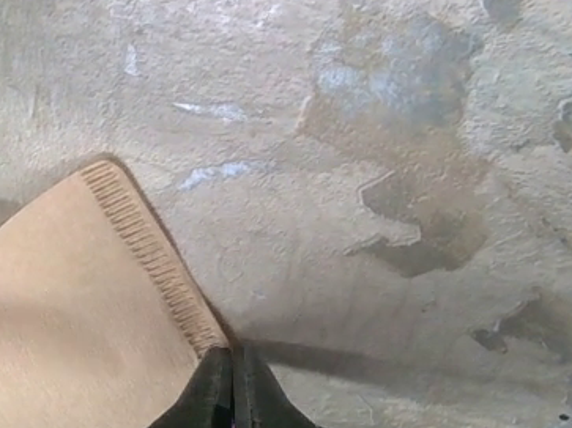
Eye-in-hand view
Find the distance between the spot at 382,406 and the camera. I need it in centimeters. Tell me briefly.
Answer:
The camera is separated from the spot at 382,406 by 14.8 centimeters.
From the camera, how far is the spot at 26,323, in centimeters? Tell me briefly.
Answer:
The spot at 26,323 sits 15.7 centimeters from the camera.
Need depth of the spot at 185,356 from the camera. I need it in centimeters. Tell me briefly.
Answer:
From the viewpoint of this photo, the spot at 185,356 is 15.1 centimeters away.
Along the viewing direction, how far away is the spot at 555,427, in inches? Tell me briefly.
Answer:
The spot at 555,427 lies at roughly 5.4 inches from the camera.
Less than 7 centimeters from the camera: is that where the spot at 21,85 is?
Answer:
No
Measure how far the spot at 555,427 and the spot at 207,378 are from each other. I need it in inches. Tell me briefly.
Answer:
The distance from the spot at 555,427 to the spot at 207,378 is 2.8 inches.
